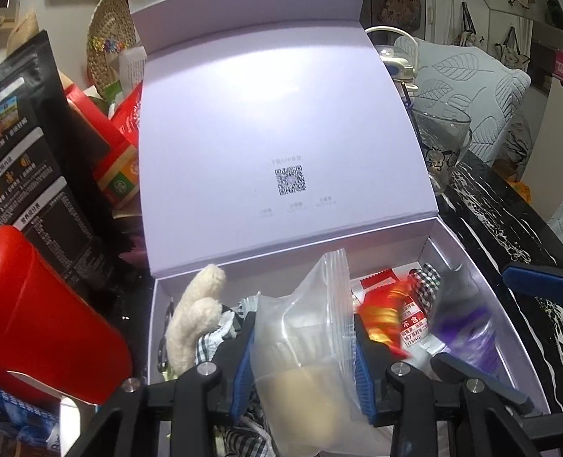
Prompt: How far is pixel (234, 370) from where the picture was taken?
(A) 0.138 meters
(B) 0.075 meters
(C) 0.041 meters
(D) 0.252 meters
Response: B

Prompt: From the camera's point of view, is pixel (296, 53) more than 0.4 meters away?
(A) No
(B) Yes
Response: A

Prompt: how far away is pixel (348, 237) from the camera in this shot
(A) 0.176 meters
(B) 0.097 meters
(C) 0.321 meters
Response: A

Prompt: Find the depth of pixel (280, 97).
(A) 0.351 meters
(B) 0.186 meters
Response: B

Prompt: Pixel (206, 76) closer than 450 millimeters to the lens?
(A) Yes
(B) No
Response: A

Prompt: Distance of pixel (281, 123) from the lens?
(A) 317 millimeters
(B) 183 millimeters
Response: B

